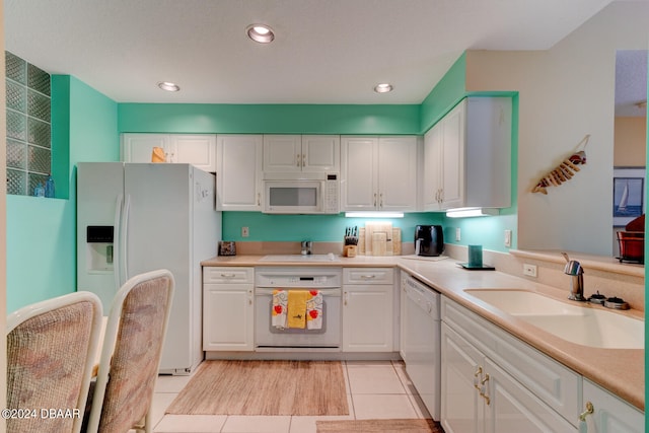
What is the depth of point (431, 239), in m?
2.96
